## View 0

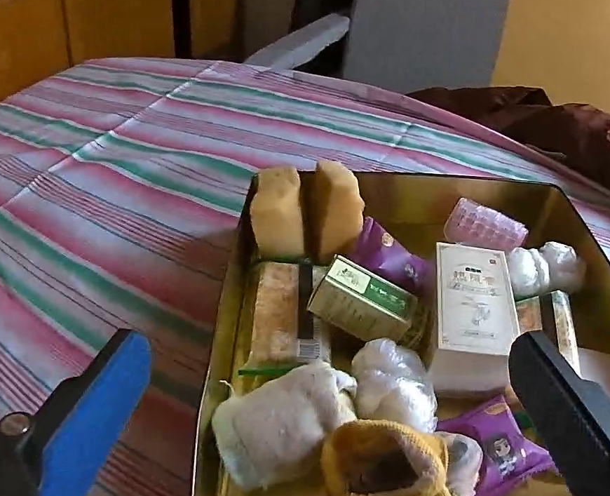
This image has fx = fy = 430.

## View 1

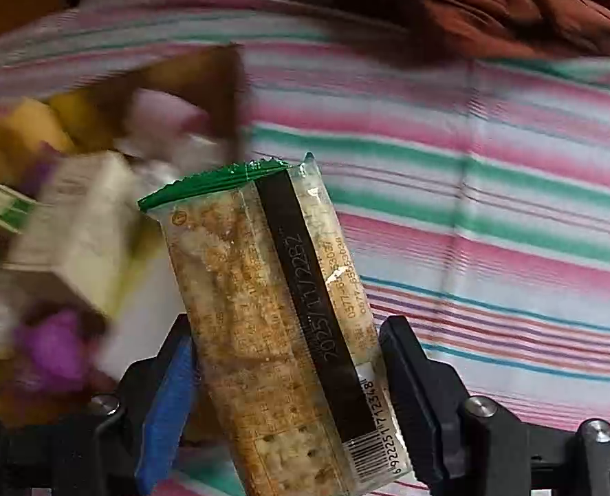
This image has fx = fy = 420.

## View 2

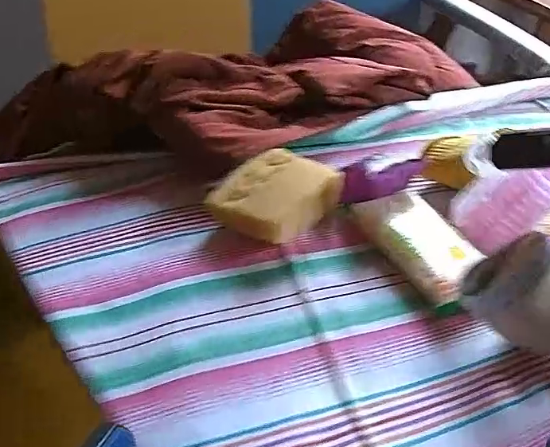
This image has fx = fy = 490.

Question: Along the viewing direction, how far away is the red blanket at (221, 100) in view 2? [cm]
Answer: Roughly 38.0 cm.

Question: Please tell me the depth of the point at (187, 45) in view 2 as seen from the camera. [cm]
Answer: Roughly 87.5 cm.

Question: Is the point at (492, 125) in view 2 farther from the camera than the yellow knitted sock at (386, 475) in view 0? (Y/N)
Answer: Y.

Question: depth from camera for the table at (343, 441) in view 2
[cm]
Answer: Roughly 21.4 cm.

